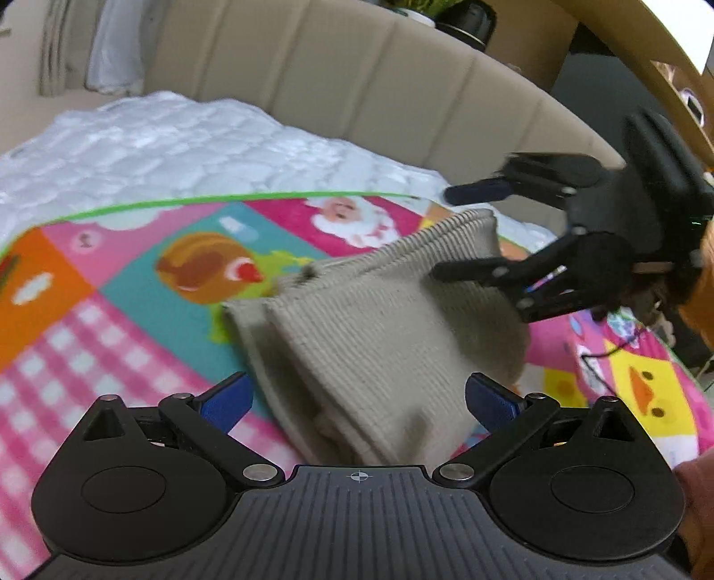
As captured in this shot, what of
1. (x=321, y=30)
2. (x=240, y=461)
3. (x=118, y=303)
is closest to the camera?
(x=240, y=461)

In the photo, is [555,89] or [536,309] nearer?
[536,309]

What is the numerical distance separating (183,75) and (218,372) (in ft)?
2.446

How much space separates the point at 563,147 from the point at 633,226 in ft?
2.217

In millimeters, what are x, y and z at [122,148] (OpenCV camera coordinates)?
(-334, -208, 352)

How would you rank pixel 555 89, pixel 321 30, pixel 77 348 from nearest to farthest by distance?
pixel 77 348 < pixel 321 30 < pixel 555 89

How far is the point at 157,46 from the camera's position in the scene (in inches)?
20.51

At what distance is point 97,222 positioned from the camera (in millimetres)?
233

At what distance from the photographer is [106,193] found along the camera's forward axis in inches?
10.97

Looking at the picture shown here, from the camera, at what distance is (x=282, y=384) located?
19.9 centimetres

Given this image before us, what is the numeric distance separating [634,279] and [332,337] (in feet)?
0.645

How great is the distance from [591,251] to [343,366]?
0.165m

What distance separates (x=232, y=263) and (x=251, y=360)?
0.344 feet

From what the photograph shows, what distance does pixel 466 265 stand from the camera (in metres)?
0.211

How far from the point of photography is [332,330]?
177 millimetres

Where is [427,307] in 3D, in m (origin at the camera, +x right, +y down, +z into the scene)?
(0.046, 0.008, 0.220)

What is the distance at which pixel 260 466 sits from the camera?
0.210ft

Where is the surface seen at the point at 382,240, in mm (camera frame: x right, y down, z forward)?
(29, -66, 397)

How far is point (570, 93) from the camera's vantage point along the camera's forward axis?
878mm

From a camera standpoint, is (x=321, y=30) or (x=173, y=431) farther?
(x=321, y=30)

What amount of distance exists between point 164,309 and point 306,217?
20.7cm

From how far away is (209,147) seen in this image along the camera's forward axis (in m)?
0.436
